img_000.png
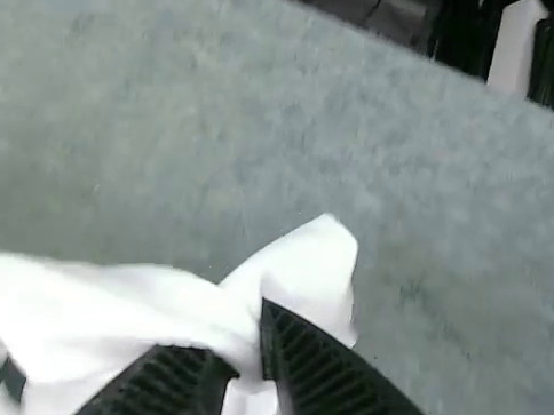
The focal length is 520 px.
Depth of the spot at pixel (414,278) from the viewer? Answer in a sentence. The spot at pixel (414,278) appears at a camera distance of 28.1 cm.
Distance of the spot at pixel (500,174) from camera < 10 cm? No.
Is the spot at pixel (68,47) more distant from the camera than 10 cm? Yes.
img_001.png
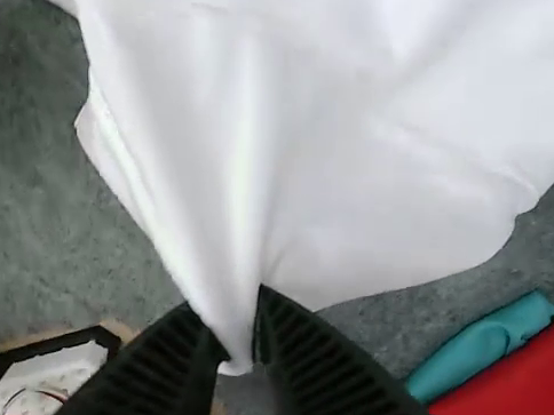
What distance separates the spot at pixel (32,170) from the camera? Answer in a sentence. In this image, the depth of the spot at pixel (32,170) is roughly 22.1 cm.
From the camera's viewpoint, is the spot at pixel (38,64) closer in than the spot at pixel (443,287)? Yes.
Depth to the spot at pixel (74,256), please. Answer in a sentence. The photo places the spot at pixel (74,256) at a depth of 23.8 cm.
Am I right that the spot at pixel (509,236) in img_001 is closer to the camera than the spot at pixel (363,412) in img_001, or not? No.
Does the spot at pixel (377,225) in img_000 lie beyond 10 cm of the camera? Yes.
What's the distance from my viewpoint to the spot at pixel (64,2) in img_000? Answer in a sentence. The distance from the camera to the spot at pixel (64,2) in img_000 is 29.8 cm.
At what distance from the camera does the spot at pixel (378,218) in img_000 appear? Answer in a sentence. The z-distance from the camera to the spot at pixel (378,218) in img_000 is 28.7 cm.
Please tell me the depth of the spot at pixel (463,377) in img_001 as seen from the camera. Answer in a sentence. The spot at pixel (463,377) in img_001 appears at a camera distance of 23.0 cm.
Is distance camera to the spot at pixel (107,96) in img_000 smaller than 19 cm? No.
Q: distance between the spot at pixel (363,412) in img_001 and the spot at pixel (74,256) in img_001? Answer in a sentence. The spot at pixel (74,256) in img_001 lies at a distance from the spot at pixel (363,412) in img_001 of about 18.5 cm.
